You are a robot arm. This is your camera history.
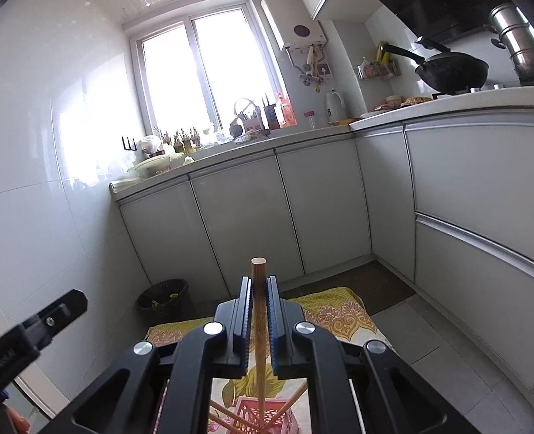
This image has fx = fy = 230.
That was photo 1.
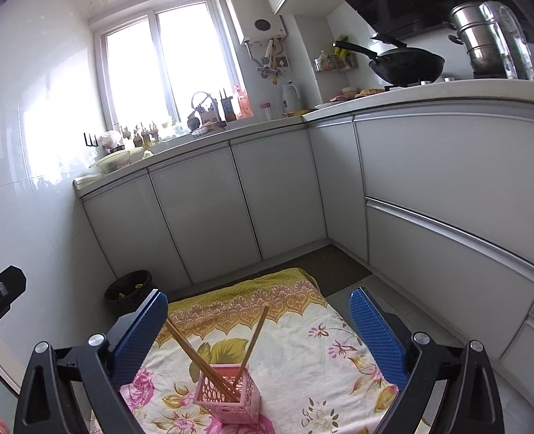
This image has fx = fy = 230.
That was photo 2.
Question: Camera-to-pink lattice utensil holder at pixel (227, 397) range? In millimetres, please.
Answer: Its depth is about 272 millimeters.

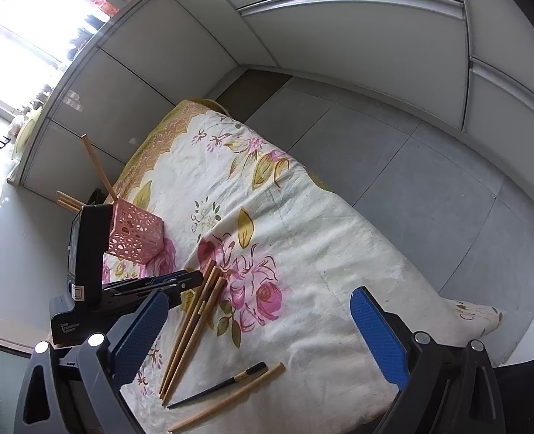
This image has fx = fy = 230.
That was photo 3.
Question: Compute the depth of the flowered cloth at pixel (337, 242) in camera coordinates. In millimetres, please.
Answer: The flowered cloth at pixel (337, 242) sits about 209 millimeters away.

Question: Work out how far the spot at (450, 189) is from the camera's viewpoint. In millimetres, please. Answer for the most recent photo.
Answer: About 420 millimeters.

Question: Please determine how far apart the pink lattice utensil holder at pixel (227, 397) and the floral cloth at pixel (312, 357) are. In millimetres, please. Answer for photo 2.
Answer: The distance is about 185 millimeters.

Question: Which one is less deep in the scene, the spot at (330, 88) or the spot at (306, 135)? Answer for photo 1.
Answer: The spot at (306, 135) sits closer.

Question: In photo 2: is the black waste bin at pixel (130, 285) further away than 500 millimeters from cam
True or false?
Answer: True

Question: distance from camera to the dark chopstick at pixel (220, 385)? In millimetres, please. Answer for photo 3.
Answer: The dark chopstick at pixel (220, 385) sits about 206 millimeters away.

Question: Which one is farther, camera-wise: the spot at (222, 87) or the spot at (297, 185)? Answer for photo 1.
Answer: It's the spot at (222, 87).

